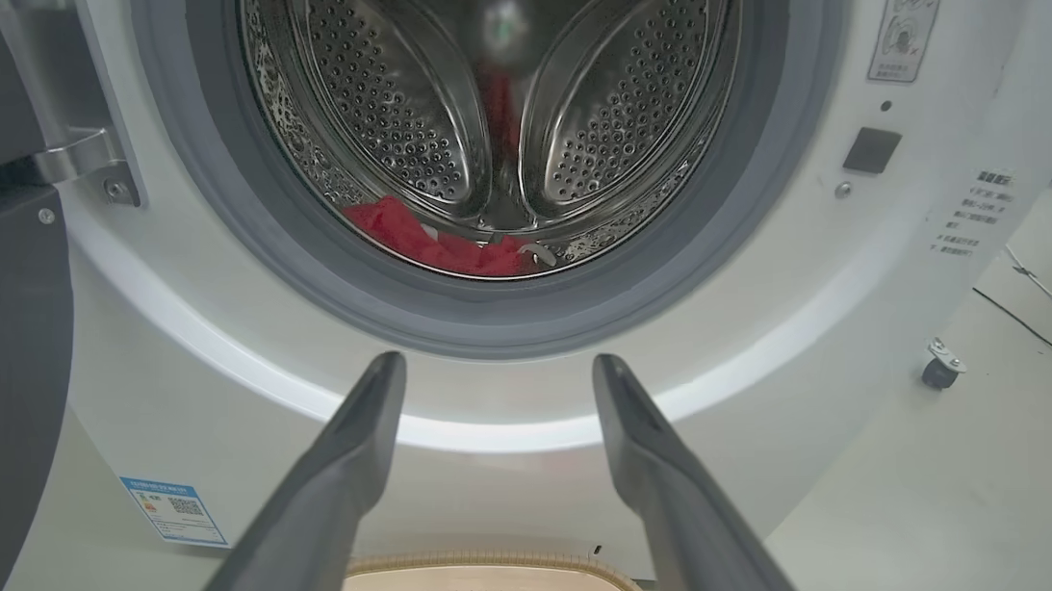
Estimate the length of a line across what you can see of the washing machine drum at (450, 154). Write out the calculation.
Physical span ~ 32.1 cm
Opposite edges: (181, 154), (799, 154)
Span in pixels = 799 - 181 = 618 px
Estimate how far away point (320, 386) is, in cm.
34.4
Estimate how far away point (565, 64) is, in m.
0.547
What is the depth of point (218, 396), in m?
0.340
